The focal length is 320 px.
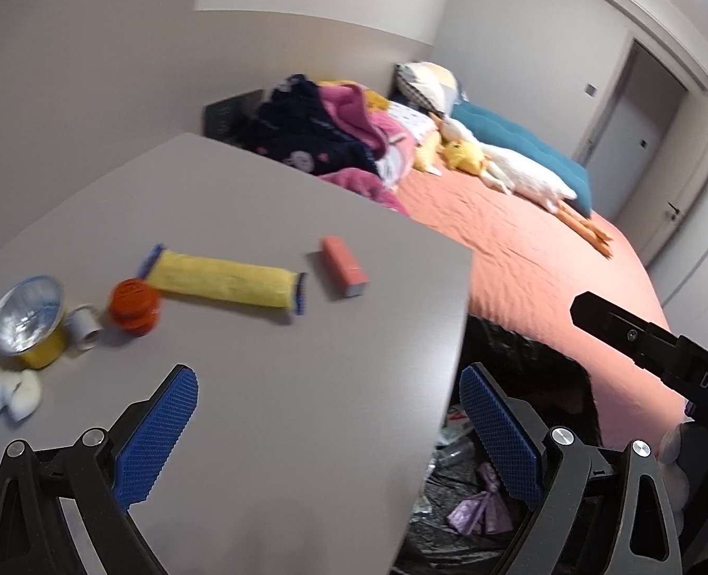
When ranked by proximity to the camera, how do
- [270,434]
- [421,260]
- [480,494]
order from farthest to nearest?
1. [480,494]
2. [421,260]
3. [270,434]

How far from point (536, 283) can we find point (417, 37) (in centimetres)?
166.8

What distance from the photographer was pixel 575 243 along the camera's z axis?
1.235m

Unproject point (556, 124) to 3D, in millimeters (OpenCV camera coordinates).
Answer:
(1795, -1398, 2143)

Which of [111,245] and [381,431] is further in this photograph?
[111,245]

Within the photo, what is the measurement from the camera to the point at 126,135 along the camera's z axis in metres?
0.329

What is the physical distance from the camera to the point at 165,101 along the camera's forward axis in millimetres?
363

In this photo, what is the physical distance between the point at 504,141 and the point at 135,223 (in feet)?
5.834

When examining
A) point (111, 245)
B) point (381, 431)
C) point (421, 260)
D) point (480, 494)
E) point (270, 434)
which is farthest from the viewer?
point (480, 494)

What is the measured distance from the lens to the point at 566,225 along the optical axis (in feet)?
4.435

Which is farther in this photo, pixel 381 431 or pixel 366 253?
pixel 366 253

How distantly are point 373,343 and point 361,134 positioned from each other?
0.427m

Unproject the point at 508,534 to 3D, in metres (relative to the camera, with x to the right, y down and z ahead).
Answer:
(0.280, 0.431, 0.393)

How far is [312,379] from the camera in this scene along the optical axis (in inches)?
9.30

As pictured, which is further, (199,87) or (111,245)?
(199,87)

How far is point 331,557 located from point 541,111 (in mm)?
3071

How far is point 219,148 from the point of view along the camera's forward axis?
42.9cm

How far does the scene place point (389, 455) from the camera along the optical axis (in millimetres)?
211

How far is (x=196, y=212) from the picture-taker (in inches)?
12.75

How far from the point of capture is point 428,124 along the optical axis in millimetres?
1408

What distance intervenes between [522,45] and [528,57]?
11.2 cm

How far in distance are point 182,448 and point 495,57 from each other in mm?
3011

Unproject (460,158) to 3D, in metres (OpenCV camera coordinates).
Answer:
(0.478, -0.564, 1.295)
